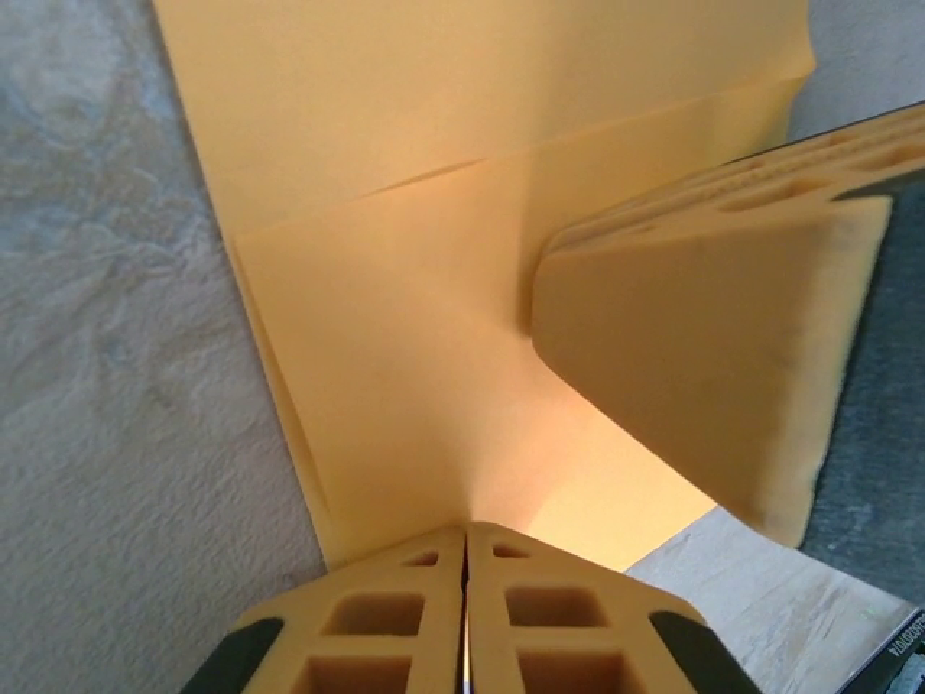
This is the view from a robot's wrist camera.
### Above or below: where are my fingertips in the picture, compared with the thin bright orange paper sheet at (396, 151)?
The fingertips appear below the thin bright orange paper sheet at (396, 151) in the picture.

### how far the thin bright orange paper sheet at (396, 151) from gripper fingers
Estimated at 6.4cm.

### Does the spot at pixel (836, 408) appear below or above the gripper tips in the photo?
The spot at pixel (836, 408) appears above the gripper tips in the photo.

